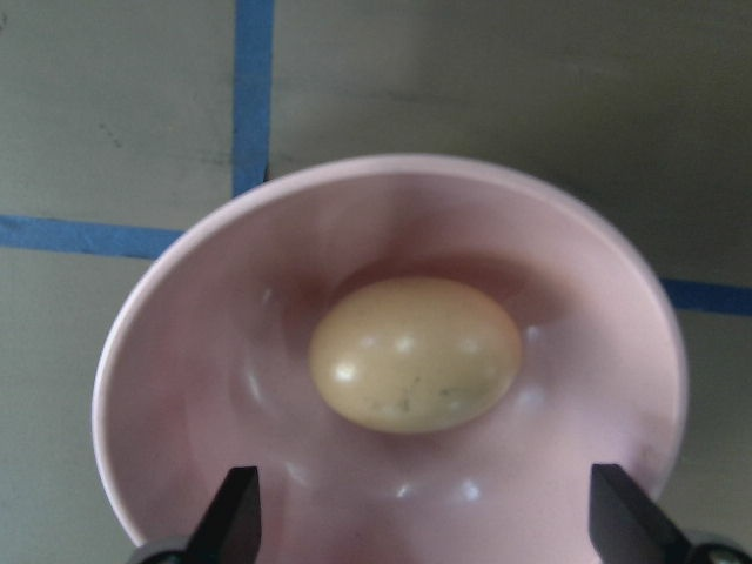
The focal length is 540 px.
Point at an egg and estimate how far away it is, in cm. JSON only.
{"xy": [416, 353], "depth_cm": 13.9}
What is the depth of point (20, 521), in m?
0.200
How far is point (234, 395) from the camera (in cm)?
16.2
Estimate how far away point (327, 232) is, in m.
0.140
